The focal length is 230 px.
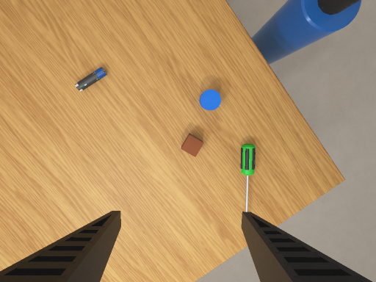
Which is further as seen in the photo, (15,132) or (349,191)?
(349,191)

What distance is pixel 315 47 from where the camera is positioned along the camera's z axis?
3.625 ft

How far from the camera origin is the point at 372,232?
4.091 feet

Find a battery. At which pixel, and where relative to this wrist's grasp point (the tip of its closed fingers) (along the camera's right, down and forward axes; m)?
(91,78), offset (-0.145, -0.137, 0.235)

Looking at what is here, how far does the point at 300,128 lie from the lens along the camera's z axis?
389mm

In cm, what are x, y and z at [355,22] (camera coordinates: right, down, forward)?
(78.3, -55.0, 109.1)

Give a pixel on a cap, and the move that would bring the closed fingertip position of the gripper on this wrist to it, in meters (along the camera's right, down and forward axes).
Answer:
(210, 100), offset (0.037, -0.103, 0.228)

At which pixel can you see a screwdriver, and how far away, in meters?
(247, 165), 0.373 meters

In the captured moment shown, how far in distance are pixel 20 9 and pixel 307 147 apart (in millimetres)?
504

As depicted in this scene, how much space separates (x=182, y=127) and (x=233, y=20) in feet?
0.60

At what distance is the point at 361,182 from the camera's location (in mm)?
1205

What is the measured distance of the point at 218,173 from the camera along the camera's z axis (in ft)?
1.31

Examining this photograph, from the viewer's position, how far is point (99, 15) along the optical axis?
1.179 ft

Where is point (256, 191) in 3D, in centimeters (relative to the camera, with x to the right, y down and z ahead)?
(11.9, 8.7, 40.4)

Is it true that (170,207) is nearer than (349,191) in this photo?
Yes

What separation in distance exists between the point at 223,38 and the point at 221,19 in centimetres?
2.8

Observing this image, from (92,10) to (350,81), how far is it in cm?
121.4

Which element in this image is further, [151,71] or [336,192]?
[336,192]

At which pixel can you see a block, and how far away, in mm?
(192, 145), 364 mm

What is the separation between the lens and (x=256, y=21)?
1.08 m

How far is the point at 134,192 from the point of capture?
0.40 metres
